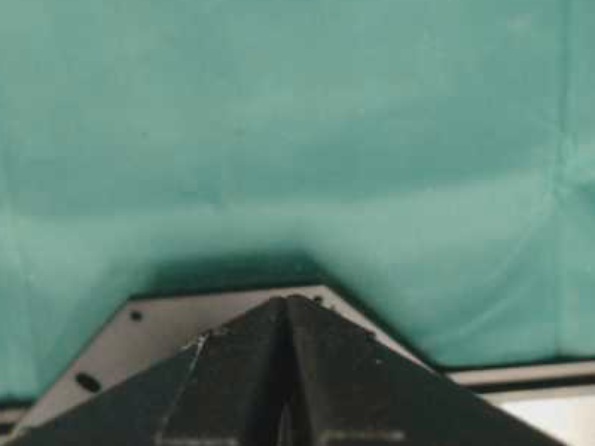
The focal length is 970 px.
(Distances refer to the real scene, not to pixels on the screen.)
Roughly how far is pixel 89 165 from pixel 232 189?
3.0cm

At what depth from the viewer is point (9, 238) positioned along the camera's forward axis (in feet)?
0.68

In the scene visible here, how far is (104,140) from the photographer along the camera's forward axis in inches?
7.78

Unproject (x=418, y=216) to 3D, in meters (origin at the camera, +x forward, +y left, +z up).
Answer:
(0.207, -0.026, 0.001)

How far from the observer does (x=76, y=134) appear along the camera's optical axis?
0.647 ft

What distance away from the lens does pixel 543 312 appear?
0.22 metres

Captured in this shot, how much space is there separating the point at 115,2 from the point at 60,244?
0.05 m

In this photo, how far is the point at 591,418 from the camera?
0.22 meters

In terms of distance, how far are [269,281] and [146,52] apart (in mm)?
56

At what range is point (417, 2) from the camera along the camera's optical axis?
0.19m

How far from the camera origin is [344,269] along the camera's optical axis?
0.21 metres

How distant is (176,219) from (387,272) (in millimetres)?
47

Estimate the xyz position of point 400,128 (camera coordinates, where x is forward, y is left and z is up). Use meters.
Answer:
(0.199, -0.021, 0.019)

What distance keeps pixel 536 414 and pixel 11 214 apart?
0.410ft

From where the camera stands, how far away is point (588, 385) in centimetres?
21.8

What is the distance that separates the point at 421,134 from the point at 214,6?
4.9 centimetres

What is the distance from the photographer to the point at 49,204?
203mm

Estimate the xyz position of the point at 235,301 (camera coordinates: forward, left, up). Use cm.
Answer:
(20.9, 1.3, -1.7)
